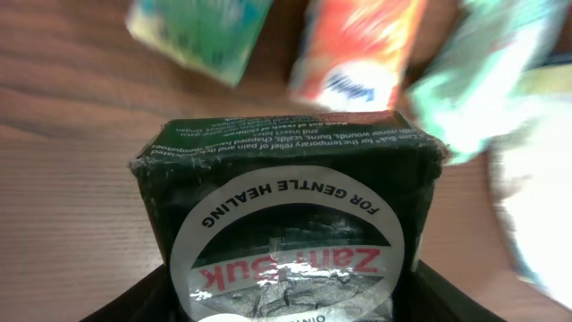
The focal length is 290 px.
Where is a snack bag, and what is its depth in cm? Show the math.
Position in the image: (346, 76)
Endpoints: (306, 36), (404, 61)
Apparent size = sqrt((404 - 306)^2 + (61 - 36)^2) = 101 px
Actual size ≈ 5.5 cm
Distance from the camera = focal length * actual size / apparent size = 290 * 5.5 / 101 = 15.8 cm
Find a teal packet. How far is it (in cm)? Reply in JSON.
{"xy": [203, 31], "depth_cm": 12.6}
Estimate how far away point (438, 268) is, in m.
0.239
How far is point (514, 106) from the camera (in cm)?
18.8
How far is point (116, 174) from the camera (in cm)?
15.9
